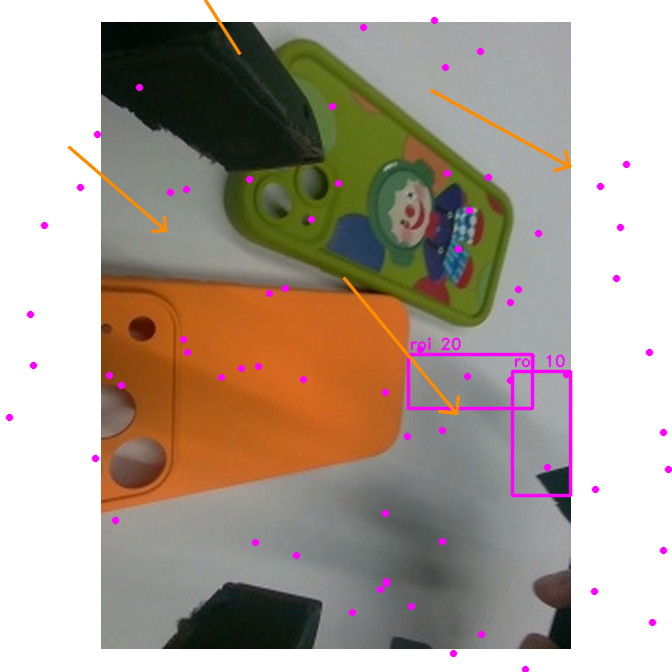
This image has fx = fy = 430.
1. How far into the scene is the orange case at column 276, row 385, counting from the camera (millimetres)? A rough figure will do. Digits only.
164
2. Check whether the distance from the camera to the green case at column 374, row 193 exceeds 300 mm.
No
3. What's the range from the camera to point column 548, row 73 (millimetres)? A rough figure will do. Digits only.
259
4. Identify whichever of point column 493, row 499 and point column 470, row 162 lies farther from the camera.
point column 493, row 499
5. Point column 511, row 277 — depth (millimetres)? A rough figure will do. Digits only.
260
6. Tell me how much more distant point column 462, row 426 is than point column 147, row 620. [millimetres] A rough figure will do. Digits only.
92
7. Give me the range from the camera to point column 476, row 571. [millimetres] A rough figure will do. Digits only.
274
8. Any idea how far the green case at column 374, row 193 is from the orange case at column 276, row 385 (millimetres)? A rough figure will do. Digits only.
90
